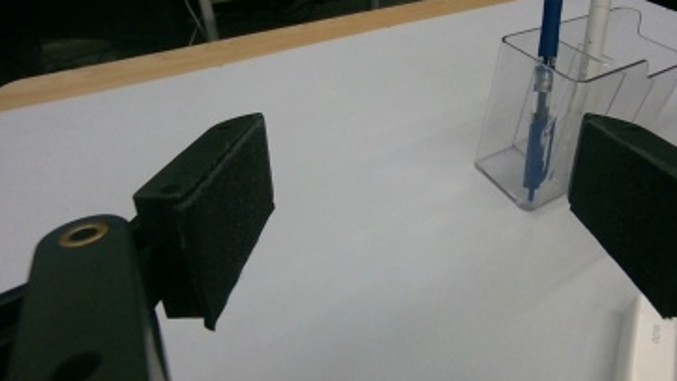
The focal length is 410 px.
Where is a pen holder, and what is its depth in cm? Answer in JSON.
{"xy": [619, 85], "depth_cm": 23.5}
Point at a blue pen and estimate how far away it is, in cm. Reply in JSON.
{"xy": [542, 122], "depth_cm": 24.1}
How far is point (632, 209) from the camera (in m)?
0.086
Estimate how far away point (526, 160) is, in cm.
26.4
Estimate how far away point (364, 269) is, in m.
0.242
